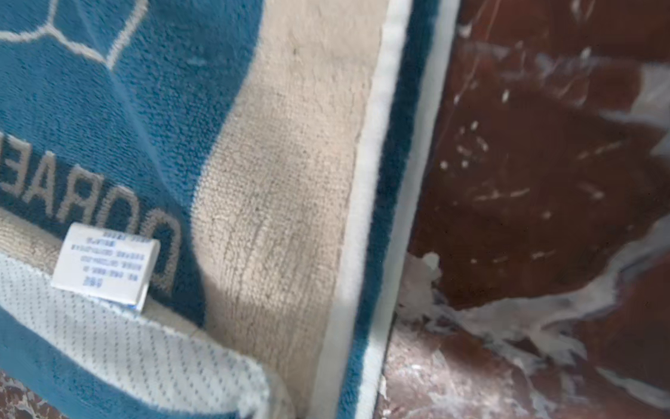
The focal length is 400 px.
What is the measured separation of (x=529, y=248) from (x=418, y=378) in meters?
0.05

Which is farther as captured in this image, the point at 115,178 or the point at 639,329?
the point at 115,178

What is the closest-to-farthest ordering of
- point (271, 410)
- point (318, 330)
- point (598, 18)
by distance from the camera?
point (271, 410) → point (598, 18) → point (318, 330)

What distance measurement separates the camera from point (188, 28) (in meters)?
0.13

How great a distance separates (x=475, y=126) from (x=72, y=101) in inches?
6.13

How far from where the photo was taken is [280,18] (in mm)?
127

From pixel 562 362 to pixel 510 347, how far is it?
0.042 feet

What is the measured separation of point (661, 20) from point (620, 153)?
3.1cm

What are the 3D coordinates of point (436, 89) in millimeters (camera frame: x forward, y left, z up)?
(130, -30, 34)

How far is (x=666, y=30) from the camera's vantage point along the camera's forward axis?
11.4 cm

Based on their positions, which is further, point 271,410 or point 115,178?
point 115,178

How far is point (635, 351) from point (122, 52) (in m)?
0.18

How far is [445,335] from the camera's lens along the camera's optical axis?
0.14 metres

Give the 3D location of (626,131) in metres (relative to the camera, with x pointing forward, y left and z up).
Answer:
(0.118, -0.073, 0.019)

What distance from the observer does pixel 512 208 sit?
128 mm

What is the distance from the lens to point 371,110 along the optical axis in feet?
0.43

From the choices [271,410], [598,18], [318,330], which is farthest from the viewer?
[318,330]

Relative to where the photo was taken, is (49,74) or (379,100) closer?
(379,100)

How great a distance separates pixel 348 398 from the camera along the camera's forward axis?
0.486 feet

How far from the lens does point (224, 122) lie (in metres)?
0.13

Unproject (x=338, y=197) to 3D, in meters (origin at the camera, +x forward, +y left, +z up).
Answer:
(0.135, 0.000, 0.004)

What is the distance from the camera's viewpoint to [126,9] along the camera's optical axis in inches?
5.39
